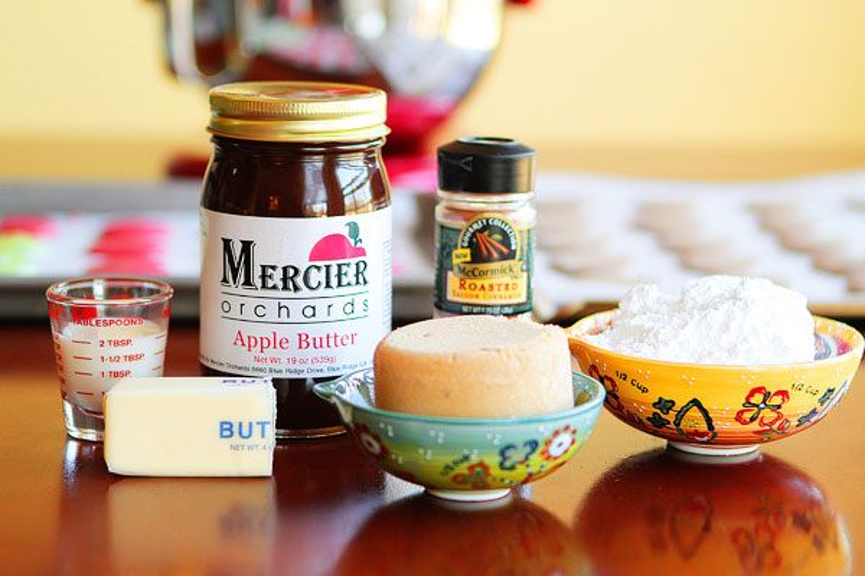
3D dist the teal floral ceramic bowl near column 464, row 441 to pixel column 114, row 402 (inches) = 5.4
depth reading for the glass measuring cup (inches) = 27.3
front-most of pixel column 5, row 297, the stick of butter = stick of butter
